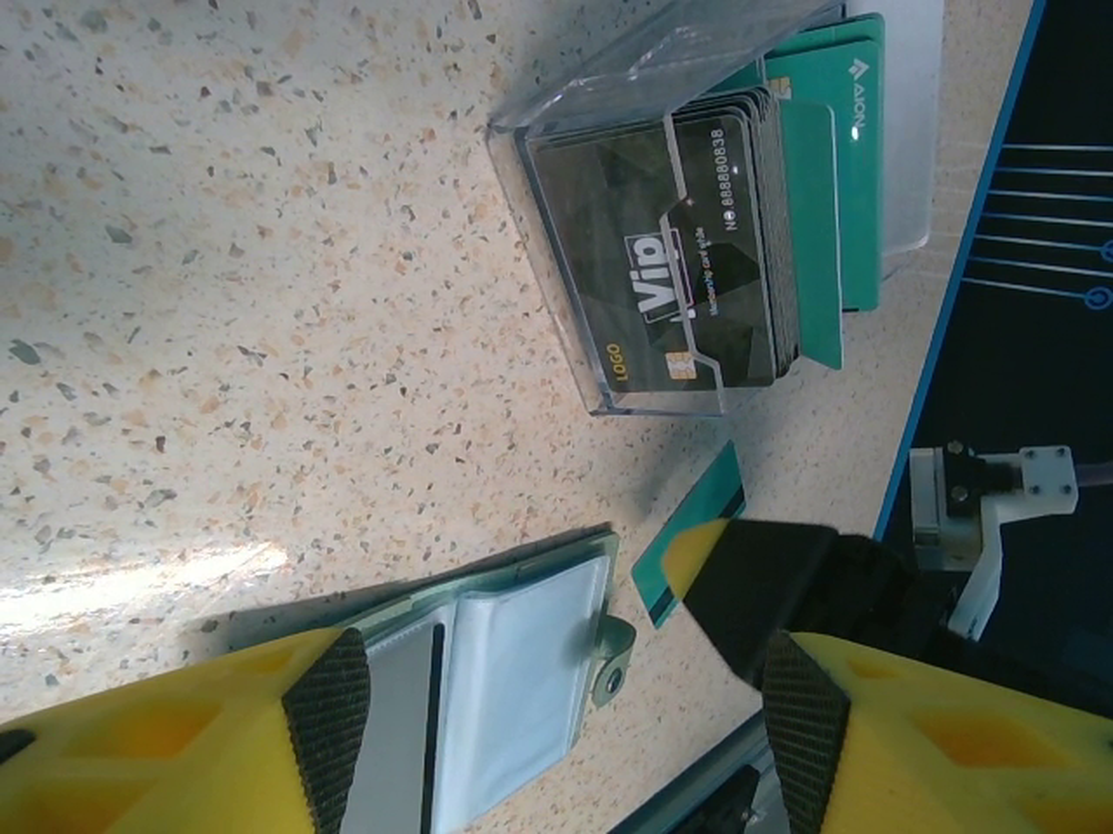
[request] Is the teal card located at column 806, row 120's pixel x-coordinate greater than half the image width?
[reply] Yes
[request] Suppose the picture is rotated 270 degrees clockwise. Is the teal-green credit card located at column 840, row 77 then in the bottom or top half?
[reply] Top
